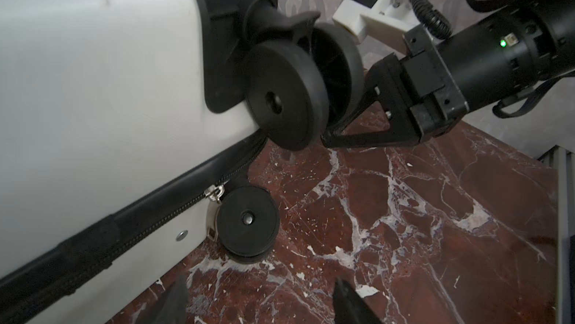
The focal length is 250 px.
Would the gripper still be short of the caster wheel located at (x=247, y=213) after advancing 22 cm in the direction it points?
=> No
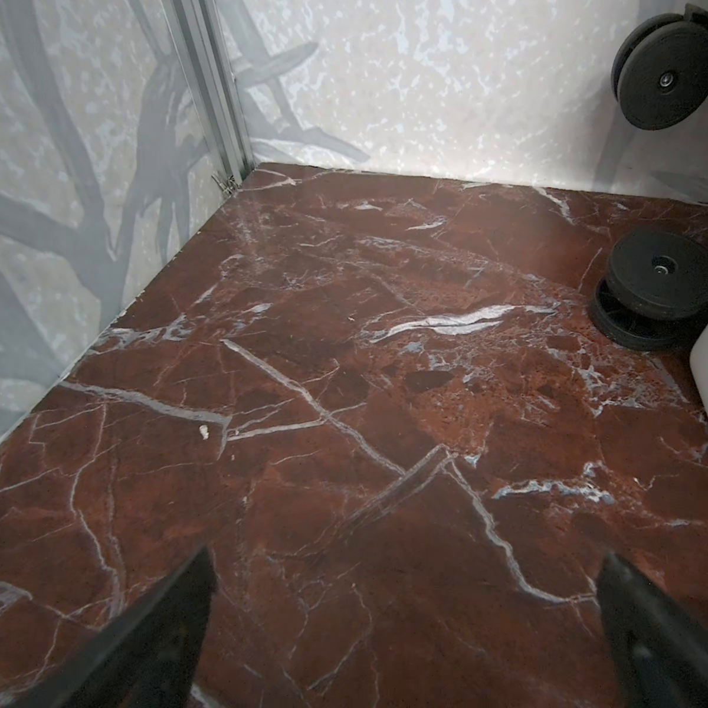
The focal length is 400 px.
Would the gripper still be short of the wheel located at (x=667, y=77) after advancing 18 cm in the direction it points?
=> Yes
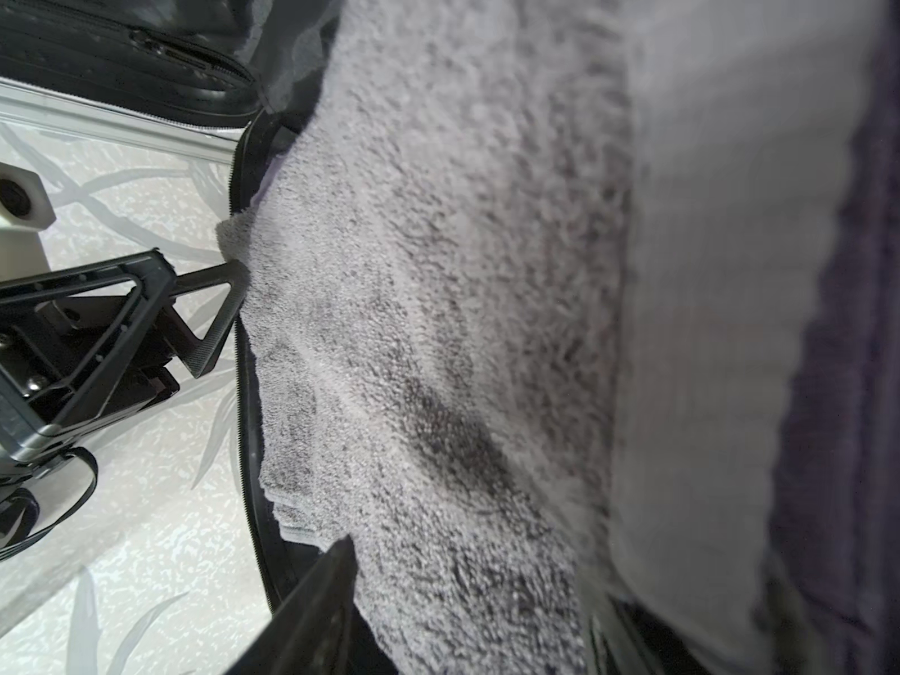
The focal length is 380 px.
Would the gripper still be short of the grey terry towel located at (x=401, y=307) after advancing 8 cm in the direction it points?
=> No
